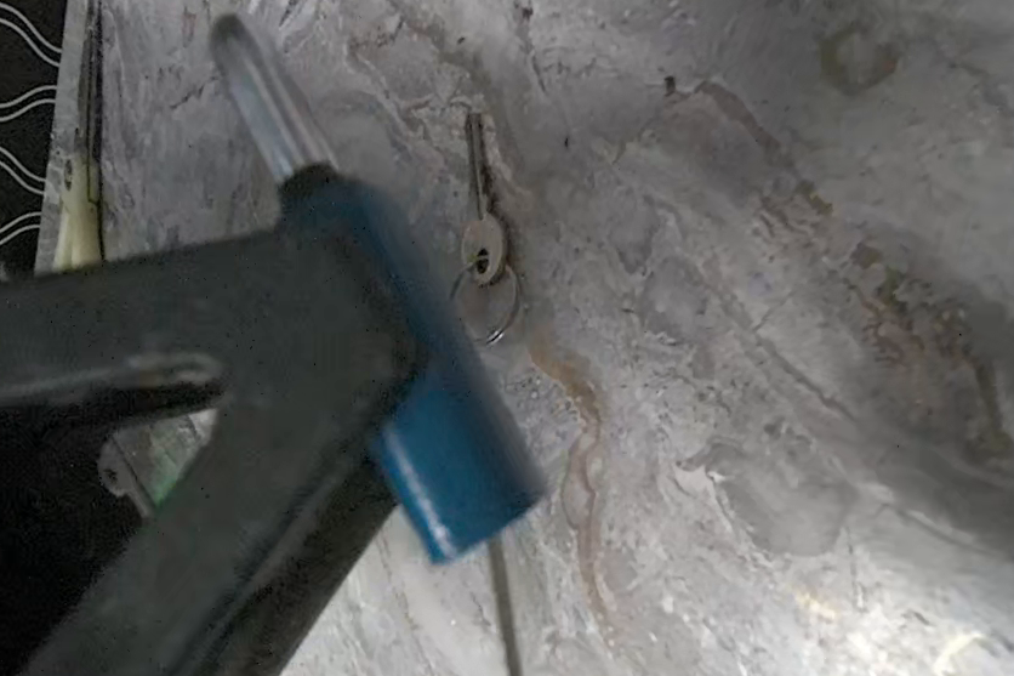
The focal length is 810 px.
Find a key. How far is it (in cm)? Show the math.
Pixel: (482, 237)
Edges: (483, 119), (483, 285)
Apparent span = 285 - 119 = 166 px
Real span ≈ 4.2 cm
Depth = focal length * real span / apparent span = 810 * 4.2 / 166 = 20.5 cm
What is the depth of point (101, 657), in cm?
6.5
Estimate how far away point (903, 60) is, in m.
0.14
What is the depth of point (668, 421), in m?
0.18
